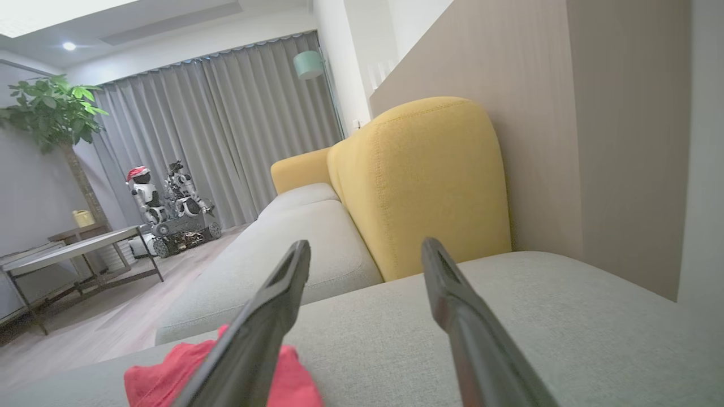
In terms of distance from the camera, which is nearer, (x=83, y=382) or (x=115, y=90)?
(x=83, y=382)

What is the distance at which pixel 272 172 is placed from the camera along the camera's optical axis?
115.27 inches

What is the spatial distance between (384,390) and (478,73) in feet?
2.24

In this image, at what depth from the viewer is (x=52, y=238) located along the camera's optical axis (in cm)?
227.0

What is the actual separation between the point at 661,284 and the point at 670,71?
41.0 centimetres

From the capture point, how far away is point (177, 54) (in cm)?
319.2

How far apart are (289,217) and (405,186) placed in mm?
893

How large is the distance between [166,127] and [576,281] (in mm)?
4235

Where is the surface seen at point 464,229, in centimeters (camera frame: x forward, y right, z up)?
(61.4, 22.4, -0.7)

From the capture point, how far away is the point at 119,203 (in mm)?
3422

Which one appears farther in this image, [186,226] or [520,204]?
[186,226]

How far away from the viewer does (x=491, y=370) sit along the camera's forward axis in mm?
60

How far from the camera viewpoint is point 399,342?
1.077 ft

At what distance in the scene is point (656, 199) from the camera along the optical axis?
495 millimetres

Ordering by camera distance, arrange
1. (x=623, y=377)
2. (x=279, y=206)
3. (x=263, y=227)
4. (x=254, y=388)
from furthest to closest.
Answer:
(x=279, y=206) > (x=263, y=227) > (x=623, y=377) > (x=254, y=388)

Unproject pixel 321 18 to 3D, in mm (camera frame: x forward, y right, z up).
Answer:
(2779, -418, 2101)

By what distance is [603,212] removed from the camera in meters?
0.48

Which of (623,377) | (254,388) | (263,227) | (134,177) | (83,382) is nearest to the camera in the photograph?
(254,388)

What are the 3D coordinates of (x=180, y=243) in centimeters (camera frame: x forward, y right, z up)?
(304.6, -200.9, -19.1)

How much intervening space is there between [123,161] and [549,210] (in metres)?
4.43

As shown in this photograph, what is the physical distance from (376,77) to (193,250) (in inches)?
100.82

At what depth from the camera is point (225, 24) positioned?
10.510 ft

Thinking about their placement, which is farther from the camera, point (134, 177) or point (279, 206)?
point (134, 177)
